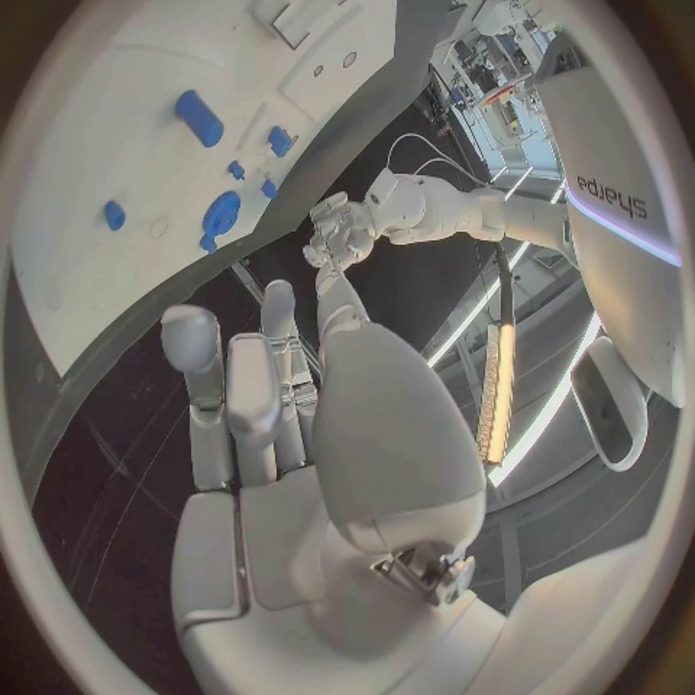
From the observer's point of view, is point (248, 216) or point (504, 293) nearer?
point (248, 216)

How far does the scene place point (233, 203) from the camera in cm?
23.0

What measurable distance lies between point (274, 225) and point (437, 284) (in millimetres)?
1153

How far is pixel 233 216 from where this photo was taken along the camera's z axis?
0.798ft

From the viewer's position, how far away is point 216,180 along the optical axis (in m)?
0.178

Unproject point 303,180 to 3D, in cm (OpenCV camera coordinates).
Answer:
(-9.4, -33.3, 41.7)

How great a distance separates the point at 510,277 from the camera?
1.769ft

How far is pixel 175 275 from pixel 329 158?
41.5 cm

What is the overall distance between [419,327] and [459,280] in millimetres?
429

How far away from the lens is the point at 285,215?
53.2 centimetres

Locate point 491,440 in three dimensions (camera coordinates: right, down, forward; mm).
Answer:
(473, 237, 485)

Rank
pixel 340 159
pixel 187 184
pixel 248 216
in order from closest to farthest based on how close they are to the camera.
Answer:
pixel 187 184
pixel 248 216
pixel 340 159

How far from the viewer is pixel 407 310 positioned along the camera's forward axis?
1314mm

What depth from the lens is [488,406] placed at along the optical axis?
525 mm

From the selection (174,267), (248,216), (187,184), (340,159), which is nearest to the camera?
(187,184)

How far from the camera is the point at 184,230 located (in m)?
0.191

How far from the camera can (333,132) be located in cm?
30.7

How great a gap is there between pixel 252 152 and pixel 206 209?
0.087 meters

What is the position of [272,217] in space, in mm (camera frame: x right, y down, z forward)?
(-181, -274, 460)

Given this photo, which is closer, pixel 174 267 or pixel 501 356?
pixel 174 267

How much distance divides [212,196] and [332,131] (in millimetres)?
258

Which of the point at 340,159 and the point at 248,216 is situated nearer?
the point at 248,216

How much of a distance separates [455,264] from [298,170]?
1.250m
